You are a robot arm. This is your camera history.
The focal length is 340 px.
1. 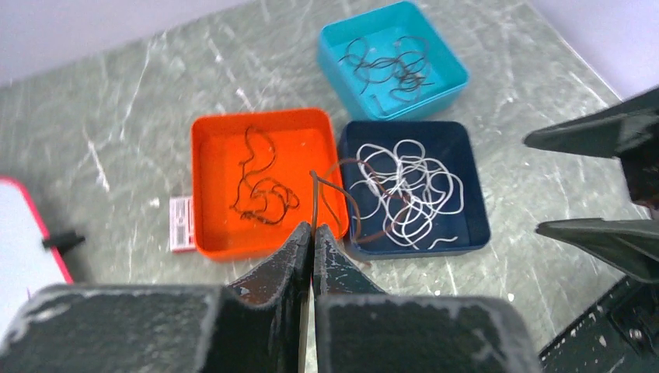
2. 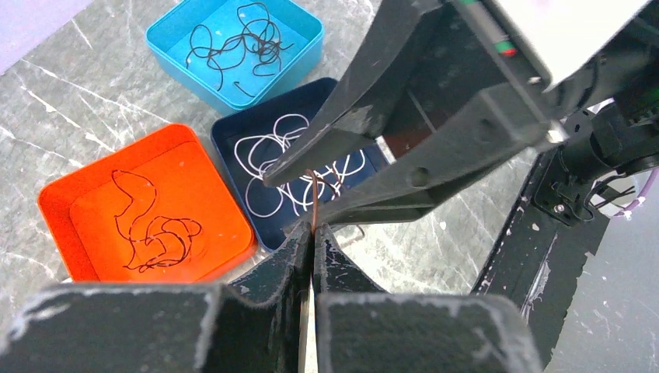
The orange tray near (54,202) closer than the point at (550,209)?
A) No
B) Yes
B) Yes
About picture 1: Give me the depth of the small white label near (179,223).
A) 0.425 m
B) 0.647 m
A) 0.425 m
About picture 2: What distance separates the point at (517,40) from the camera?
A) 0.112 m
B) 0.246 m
A) 0.112 m
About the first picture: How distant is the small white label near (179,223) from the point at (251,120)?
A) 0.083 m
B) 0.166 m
B) 0.166 m
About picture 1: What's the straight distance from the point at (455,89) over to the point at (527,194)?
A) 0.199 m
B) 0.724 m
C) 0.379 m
A) 0.199 m
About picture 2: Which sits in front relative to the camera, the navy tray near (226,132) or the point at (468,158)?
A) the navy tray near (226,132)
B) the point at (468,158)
B) the point at (468,158)
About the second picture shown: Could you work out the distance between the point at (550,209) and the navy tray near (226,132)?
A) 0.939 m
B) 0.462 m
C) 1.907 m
B) 0.462 m
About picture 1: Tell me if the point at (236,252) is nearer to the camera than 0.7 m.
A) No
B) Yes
B) Yes
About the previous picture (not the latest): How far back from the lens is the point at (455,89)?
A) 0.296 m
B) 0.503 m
B) 0.503 m
